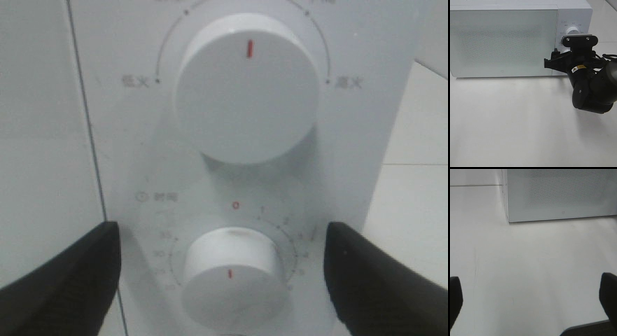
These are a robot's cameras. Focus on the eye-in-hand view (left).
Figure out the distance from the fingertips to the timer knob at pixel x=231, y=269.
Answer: 0.8 cm.
